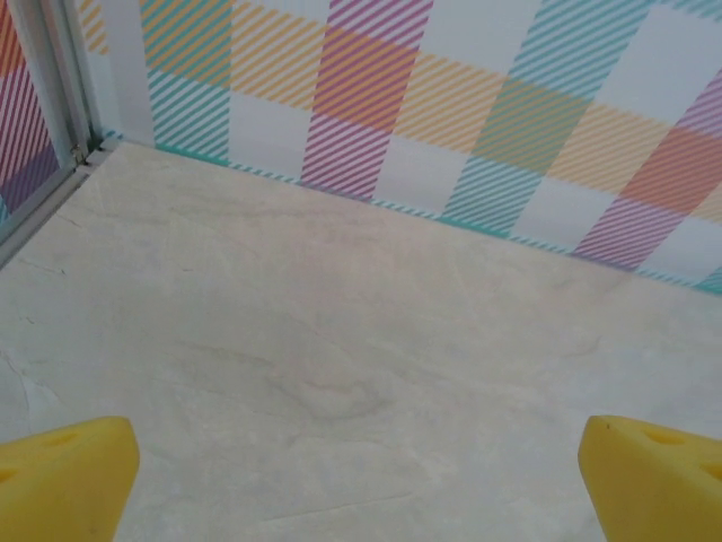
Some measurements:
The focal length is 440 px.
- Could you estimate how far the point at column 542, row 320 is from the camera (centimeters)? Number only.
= 44.7
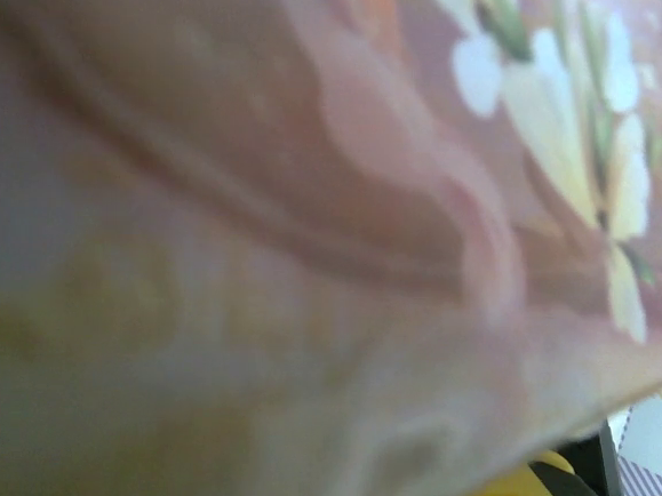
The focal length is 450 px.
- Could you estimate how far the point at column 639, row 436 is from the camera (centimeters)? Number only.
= 56.4
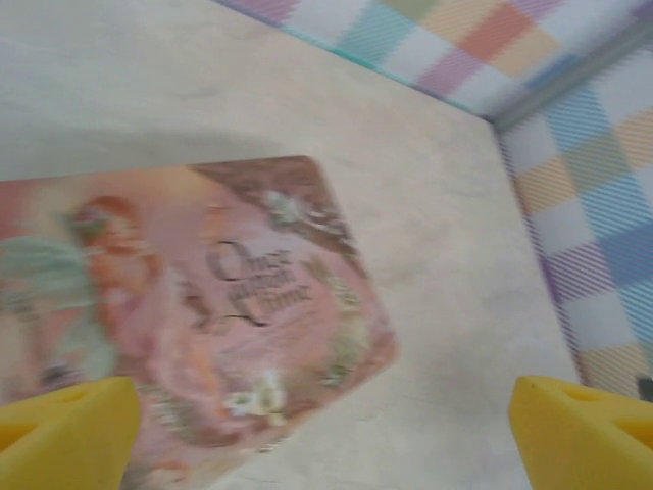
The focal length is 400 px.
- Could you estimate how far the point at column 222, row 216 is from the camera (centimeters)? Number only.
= 26.2
